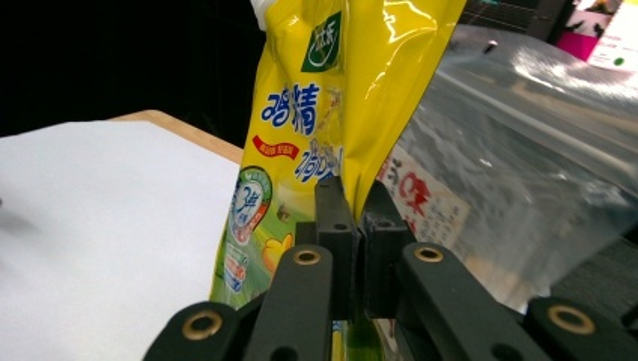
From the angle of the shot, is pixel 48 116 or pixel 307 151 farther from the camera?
pixel 48 116

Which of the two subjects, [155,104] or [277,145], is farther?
[155,104]

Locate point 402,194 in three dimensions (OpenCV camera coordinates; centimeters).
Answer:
(5.6, 1.0, 21.7)

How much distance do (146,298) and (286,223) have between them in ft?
0.86

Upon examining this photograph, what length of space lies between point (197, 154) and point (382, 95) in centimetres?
53.4

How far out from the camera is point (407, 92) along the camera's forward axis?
0.284 feet

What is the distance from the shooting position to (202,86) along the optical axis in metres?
1.58

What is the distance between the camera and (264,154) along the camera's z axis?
15.4 cm

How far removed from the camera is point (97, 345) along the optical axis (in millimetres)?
278

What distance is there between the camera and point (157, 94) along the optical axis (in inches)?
58.69

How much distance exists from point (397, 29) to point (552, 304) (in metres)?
0.07

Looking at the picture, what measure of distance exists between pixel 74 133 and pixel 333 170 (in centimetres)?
61.7

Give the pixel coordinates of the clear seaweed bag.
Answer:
[527,173]

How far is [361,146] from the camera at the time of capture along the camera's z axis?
90 millimetres

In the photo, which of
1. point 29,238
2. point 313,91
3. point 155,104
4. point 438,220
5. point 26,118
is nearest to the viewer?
point 313,91

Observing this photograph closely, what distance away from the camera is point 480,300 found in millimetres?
57

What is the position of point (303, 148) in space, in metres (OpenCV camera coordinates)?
(-0.006, -0.013, 0.135)

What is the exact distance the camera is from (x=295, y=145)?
0.455 ft
